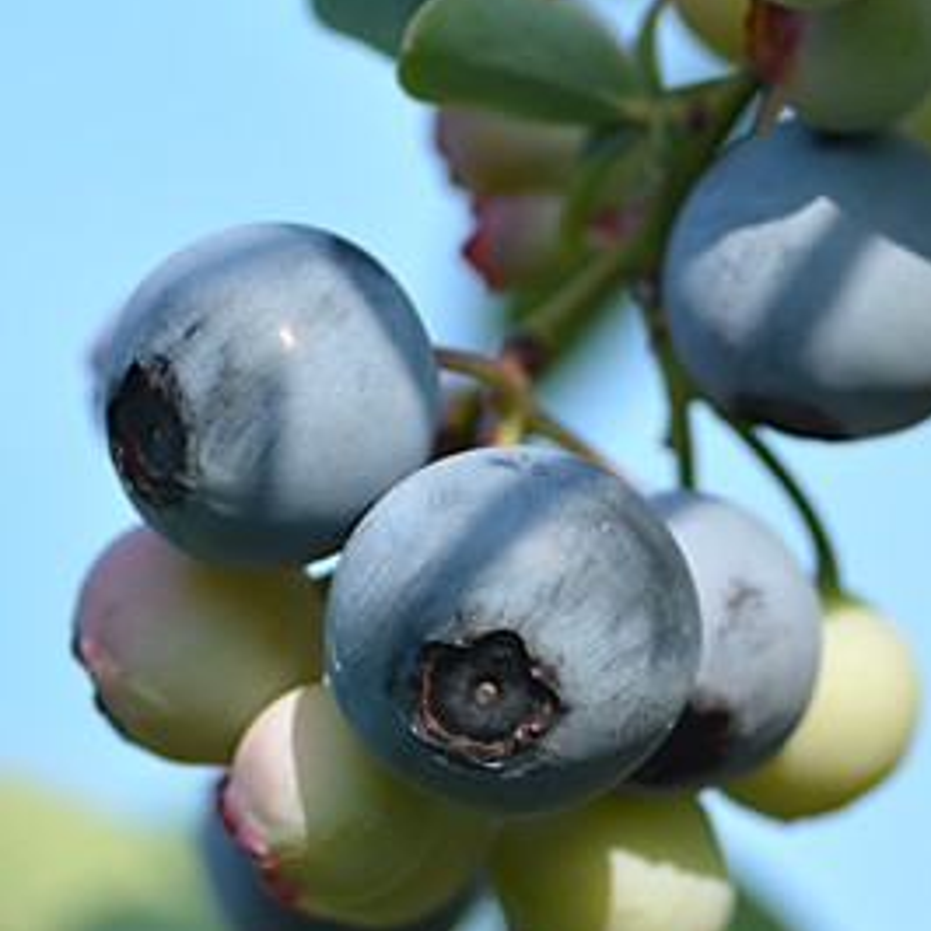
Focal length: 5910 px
### Tell me how far into the scene the blueberry at (512, 631) sits, measured from the camera.
[A] 45.6 cm
[B] 24.5 cm
[C] 13.1 cm
[B] 24.5 cm

### What depth would a depth sensor at the camera report for point (495, 397)?
[A] 25.8 cm
[B] 48.0 cm
[A] 25.8 cm

### Estimate the distance between the camera and the blueberry stem at (523, 404).
[A] 25.6 cm
[B] 11.6 cm
[A] 25.6 cm

### Estimate the distance between the camera and the cluster of blueberries at (453, 635).
[A] 24.3 cm
[B] 53.0 cm
[A] 24.3 cm

### What distance separates the unripe green berry at (341, 820) from the camera?
[A] 12.5 cm
[B] 6.2 cm
[C] 51.2 cm
[D] 25.3 cm
[D] 25.3 cm

### How long would a straight line from point (495, 397) to the blueberry at (512, 631) be?
[A] 3.5 cm
[B] 16.1 cm
[C] 7.5 cm
[D] 1.6 cm
[D] 1.6 cm

### Tell me the distance from the viewpoint to point (446, 673).
[A] 49.1 cm
[B] 24.4 cm
[B] 24.4 cm

